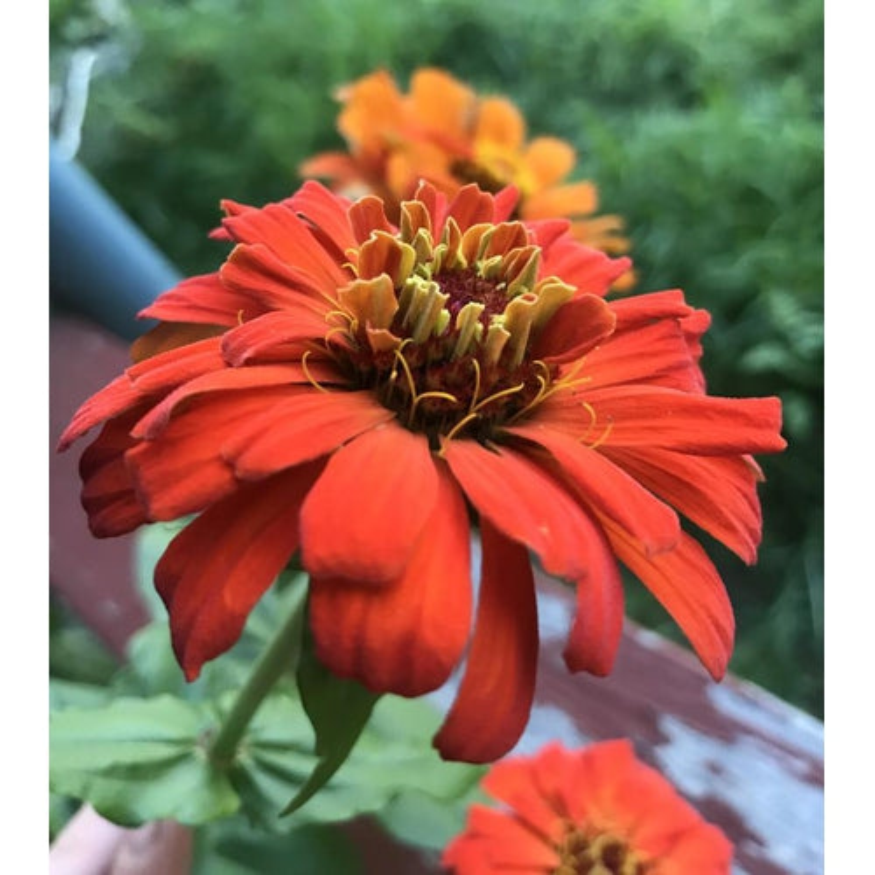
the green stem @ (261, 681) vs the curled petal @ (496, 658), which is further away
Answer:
The green stem
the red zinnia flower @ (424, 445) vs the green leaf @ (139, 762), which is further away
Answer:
The green leaf
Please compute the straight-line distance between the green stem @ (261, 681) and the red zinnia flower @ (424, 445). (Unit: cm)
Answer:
Roughly 5.1 cm
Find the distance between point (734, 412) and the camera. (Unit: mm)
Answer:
Roughly 165 mm
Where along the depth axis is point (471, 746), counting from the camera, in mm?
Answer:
Roughly 150 mm
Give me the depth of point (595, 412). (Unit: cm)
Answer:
Roughly 16.9 cm
